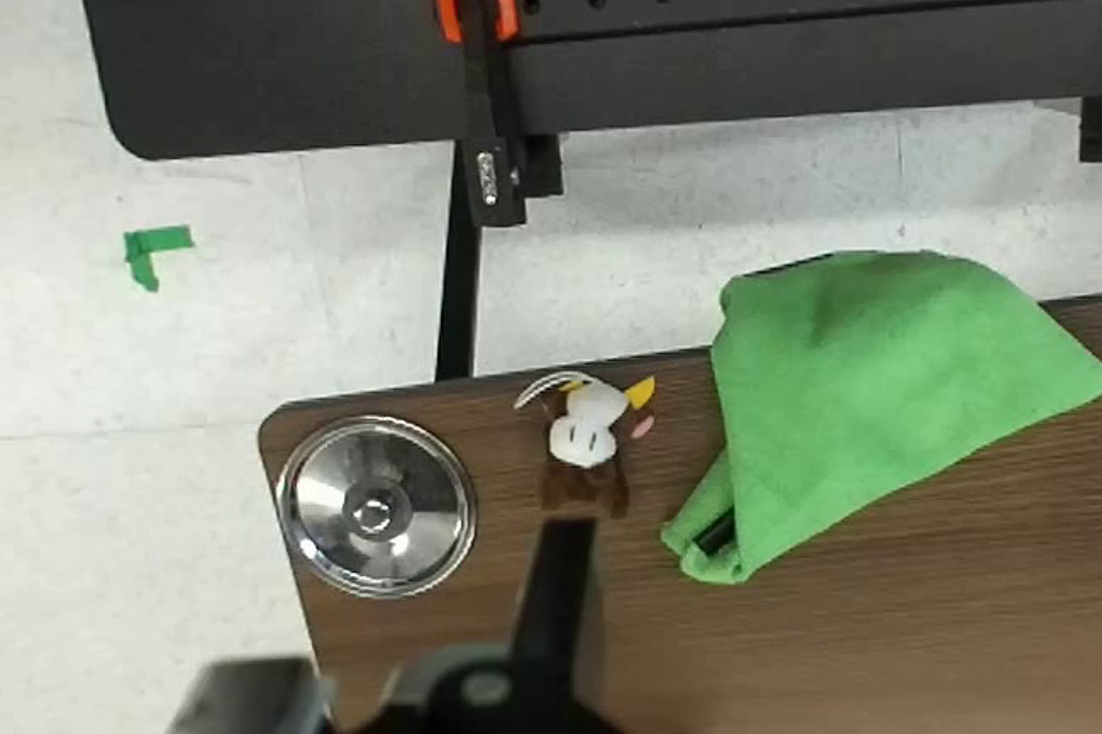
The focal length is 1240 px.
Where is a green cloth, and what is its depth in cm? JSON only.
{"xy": [867, 378], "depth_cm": 56.8}
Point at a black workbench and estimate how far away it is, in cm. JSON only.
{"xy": [834, 73], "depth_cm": 50.2}
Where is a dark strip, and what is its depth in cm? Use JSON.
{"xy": [714, 531], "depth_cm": 60.8}
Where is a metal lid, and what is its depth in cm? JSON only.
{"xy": [377, 507], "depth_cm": 62.8}
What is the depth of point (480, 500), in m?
0.628
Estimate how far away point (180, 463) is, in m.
1.445
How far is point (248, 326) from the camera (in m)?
1.400
